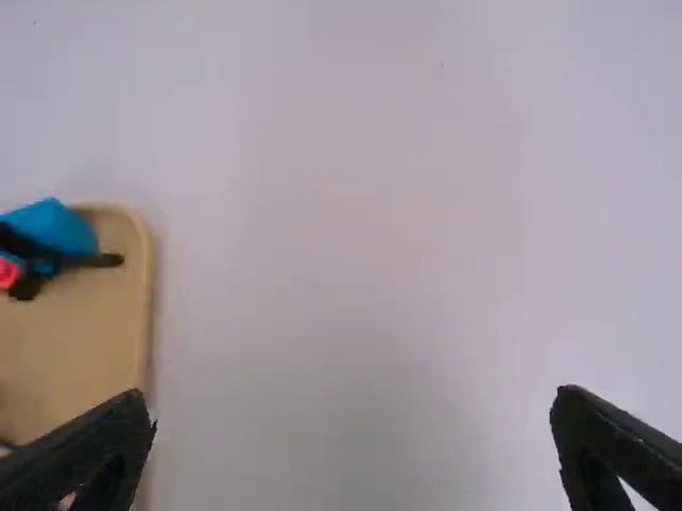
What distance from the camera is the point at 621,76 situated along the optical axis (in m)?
0.230

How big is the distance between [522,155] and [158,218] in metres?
0.200

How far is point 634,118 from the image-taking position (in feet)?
0.721

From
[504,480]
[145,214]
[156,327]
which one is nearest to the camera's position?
[504,480]

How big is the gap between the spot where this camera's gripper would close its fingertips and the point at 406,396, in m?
0.097

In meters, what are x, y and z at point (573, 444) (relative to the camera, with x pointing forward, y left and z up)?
(0.086, -0.047, -0.039)

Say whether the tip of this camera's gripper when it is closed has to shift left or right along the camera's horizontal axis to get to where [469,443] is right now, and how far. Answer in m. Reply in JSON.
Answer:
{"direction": "right", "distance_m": 0.050}

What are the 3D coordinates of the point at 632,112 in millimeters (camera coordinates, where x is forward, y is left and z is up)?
(221, -152, 79)

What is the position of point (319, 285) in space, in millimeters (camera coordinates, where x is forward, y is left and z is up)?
(206, 15, -13)

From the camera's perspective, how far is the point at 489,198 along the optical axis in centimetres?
21.3

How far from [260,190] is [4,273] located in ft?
0.425

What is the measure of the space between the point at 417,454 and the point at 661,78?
9.34 inches

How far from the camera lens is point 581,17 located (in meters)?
0.247

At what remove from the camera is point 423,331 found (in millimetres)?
194

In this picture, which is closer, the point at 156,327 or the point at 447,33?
the point at 156,327

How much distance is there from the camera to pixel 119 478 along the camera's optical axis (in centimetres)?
8.3

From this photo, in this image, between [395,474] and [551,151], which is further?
[551,151]

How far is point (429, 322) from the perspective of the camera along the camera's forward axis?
0.639 feet

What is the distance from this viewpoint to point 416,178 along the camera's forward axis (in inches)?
8.68

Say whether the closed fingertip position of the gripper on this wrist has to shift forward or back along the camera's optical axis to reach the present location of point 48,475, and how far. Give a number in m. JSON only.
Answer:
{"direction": "back", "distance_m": 0.031}

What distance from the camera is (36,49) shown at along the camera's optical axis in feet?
0.926

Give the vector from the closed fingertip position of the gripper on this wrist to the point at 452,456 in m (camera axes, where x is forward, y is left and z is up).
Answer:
(0.081, -0.043, -0.049)

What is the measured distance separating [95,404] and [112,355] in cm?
2.3

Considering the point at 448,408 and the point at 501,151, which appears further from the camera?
the point at 501,151

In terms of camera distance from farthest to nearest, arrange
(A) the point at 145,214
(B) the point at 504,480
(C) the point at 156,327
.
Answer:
(A) the point at 145,214
(C) the point at 156,327
(B) the point at 504,480

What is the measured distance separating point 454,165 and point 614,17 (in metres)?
0.139

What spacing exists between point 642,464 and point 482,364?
12.1 cm
